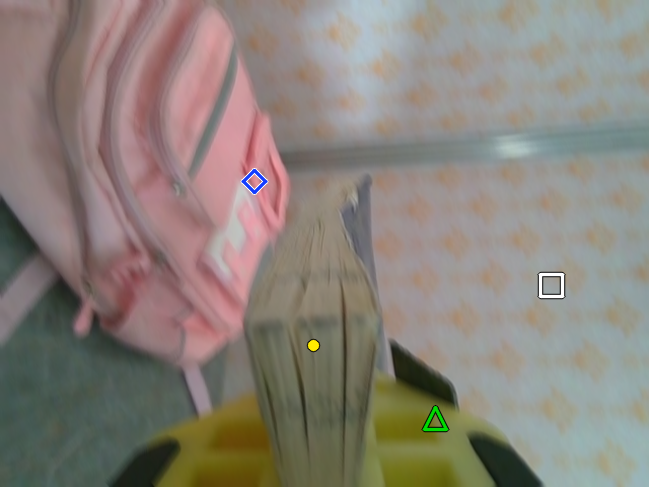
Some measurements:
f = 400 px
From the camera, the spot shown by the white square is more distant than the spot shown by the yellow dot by 624 mm.
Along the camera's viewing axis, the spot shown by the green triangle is 68 mm out.
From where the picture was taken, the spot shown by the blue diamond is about 488 mm away.
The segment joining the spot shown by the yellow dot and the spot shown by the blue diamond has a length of 452 mm.
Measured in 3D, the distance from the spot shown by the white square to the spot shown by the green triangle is 716 mm.
